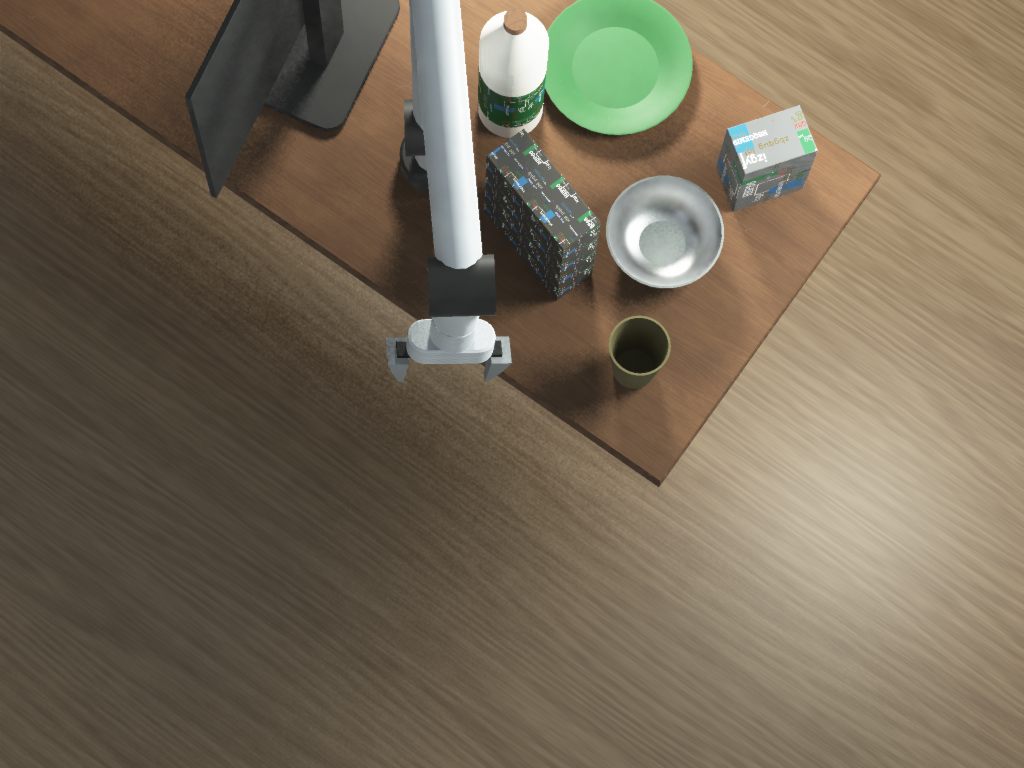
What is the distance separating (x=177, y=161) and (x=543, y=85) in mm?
1075

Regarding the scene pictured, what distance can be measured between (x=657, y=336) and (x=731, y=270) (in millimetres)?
175

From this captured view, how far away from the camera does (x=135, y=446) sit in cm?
434.9

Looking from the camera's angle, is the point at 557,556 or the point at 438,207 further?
the point at 557,556

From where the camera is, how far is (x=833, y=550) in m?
4.330

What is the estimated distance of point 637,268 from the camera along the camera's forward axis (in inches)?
142.91

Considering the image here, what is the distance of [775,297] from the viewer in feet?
11.932

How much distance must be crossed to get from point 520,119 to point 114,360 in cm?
104.8

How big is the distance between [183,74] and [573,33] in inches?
20.88

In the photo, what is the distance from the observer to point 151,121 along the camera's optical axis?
3680 millimetres

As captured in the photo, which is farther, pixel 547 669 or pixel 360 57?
pixel 547 669

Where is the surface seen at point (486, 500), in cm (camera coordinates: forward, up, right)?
(433.9, -18.5, -4.0)

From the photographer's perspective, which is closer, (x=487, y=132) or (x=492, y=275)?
(x=492, y=275)

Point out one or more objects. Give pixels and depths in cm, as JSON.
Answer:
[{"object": "bottle", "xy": [512, 72], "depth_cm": 345.7}, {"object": "bowl", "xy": [664, 232], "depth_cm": 365.2}]

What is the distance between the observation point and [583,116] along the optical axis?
3.679 m

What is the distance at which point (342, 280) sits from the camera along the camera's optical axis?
4.426 m

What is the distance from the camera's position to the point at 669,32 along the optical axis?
3712 mm

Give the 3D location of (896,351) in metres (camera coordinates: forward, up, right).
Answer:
(4.416, 0.052, 0.620)
